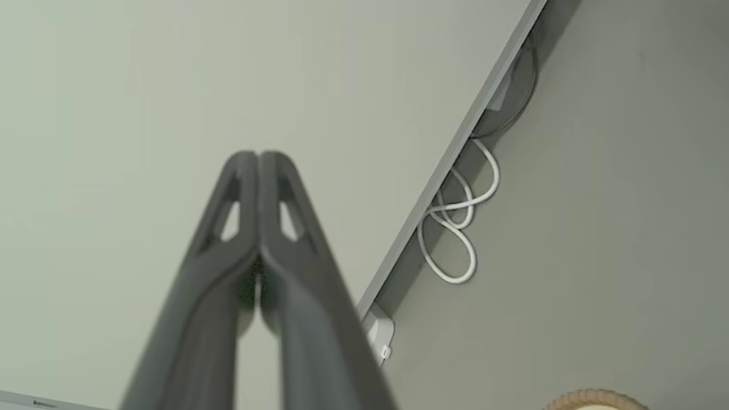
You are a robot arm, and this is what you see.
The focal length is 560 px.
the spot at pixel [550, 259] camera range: 71 cm
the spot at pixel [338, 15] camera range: 65 cm
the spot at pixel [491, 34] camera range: 73 cm
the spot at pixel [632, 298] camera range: 61 cm
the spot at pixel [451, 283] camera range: 85 cm
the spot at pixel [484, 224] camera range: 83 cm
